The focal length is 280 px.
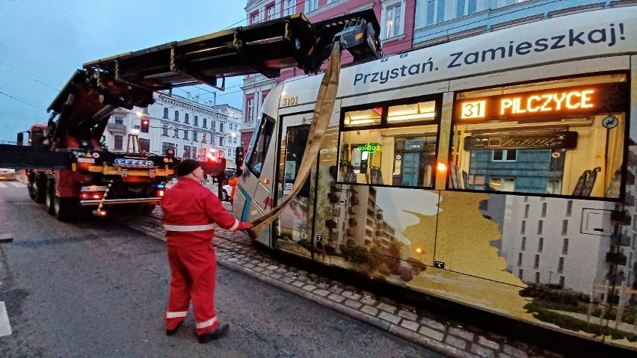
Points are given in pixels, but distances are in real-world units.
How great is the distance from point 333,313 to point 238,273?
1.83 metres

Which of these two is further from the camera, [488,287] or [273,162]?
[273,162]

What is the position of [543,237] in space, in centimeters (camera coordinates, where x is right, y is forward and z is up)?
(206, 259, -54)

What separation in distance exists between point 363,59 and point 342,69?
731 mm

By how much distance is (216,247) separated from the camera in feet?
18.9

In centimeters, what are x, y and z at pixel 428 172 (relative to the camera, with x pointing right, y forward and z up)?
(127, 326, 8)

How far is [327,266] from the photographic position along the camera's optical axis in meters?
4.56

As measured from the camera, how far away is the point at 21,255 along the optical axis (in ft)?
15.7

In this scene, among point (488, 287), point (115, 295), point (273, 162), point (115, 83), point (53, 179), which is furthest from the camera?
point (53, 179)

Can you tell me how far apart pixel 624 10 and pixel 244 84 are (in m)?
24.7

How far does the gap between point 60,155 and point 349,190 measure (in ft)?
22.5

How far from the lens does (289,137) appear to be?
4.57 m

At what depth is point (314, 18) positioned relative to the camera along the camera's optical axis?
18734 millimetres

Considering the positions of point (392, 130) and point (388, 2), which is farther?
point (388, 2)

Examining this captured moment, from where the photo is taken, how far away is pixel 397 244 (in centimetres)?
340

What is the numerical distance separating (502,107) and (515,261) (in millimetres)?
1525

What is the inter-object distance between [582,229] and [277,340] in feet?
9.58

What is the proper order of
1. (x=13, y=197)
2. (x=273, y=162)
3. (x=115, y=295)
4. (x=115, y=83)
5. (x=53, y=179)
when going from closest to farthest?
(x=115, y=295), (x=273, y=162), (x=115, y=83), (x=53, y=179), (x=13, y=197)

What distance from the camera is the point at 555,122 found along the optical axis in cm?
265

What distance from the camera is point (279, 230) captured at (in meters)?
4.65

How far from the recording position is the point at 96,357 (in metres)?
2.40

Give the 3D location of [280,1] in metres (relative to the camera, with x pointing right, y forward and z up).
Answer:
(-2.84, 21.22, 13.31)

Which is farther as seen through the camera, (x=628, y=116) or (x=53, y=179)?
(x=53, y=179)
